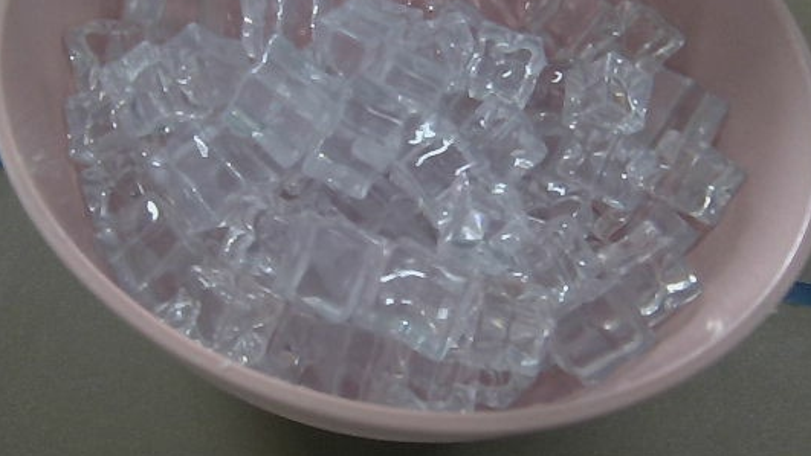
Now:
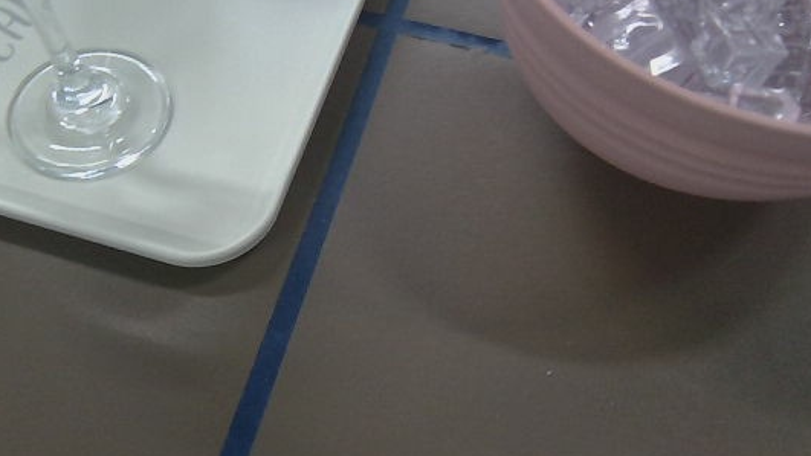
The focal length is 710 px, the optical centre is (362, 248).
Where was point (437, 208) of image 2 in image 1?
[13, 434]
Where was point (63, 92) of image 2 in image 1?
out of view
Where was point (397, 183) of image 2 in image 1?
out of view
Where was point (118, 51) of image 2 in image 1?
out of view
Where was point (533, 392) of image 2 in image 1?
out of view
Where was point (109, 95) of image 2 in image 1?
out of view
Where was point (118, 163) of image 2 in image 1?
out of view
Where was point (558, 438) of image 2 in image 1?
out of view
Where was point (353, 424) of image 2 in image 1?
out of view
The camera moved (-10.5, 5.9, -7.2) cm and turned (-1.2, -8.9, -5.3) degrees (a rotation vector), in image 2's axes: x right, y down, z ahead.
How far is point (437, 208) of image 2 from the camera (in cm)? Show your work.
Match in image 1: (13, 434)
Lens distortion: small
With the camera's turn undone = (13, 434) rotated by (1.2, 8.9, 5.3) degrees = (129, 381)
Parallax in x = 129 − 437 = -308 px
Pixels from centre = 129 − 362 = -233 px
Depth = (focal length × move right − pixels from centre × move ahead) / parallax = (710 × (-10.5) − (-233) × (-7.2)) / (-308) = (-7455 − 1677.6) / (-308) = -9132.6 / (-308) = 29.7 cm
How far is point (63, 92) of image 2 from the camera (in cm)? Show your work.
Match in image 1: out of view, so can't triangulate
Depth ≈ 31.8 cm
